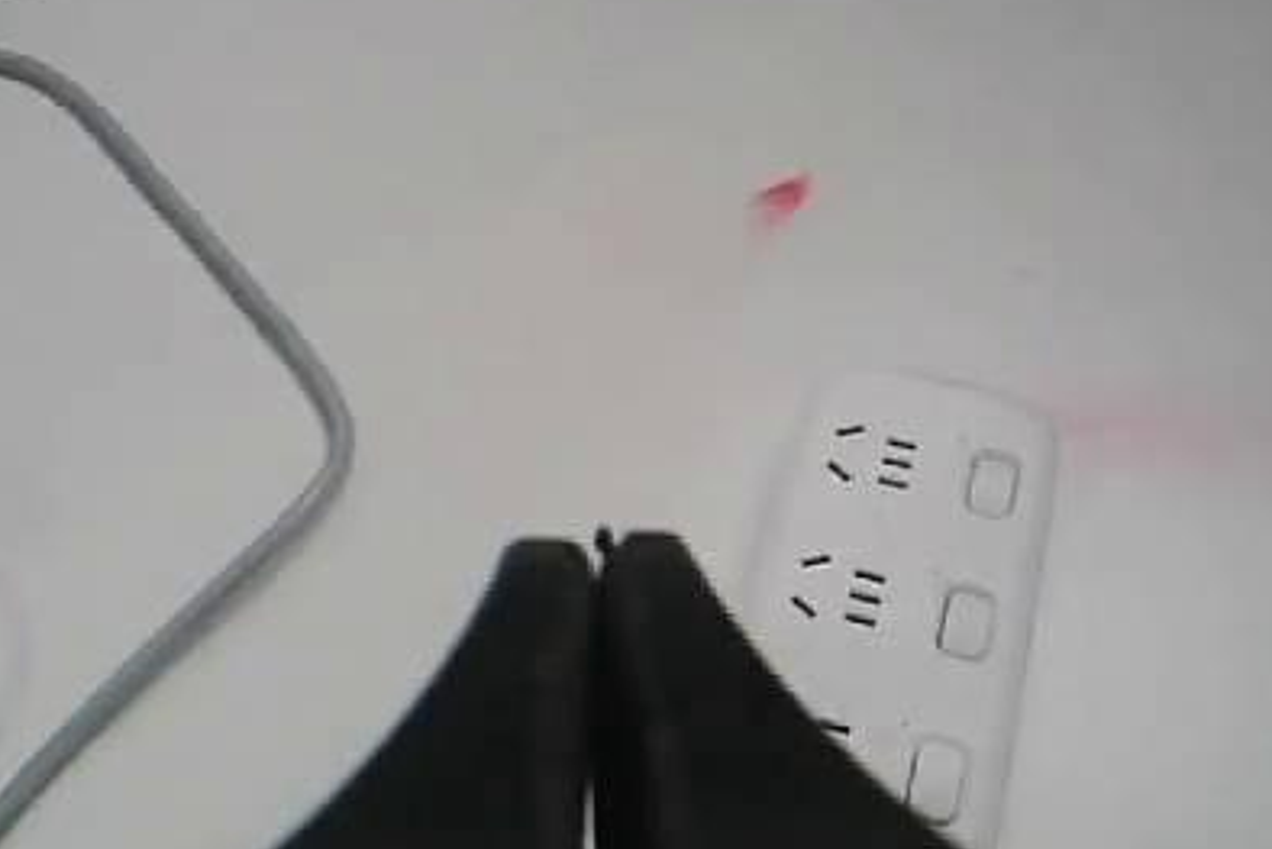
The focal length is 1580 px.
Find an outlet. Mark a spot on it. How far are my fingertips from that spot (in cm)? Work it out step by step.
Where the fingertips would meet: pixel (603, 716), depth: about 12.0 cm
Outlet: pixel (892, 582), depth: about 41.1 cm
Forward = object depth - fingertip depth = 41.1 - 12.0 = 29.1 cm
Right of the fingertips: about 7.9 cm
Down from the fingertips: about 4.3 cm
Straight-line distance = sqrt(forward^2 + right^2 + down^2) = sqrt(29.1^2 + 7.9^2 + 4.3^2) = 30.5 cm
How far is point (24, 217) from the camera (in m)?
0.56
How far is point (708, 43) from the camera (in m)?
0.59
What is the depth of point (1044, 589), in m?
0.44
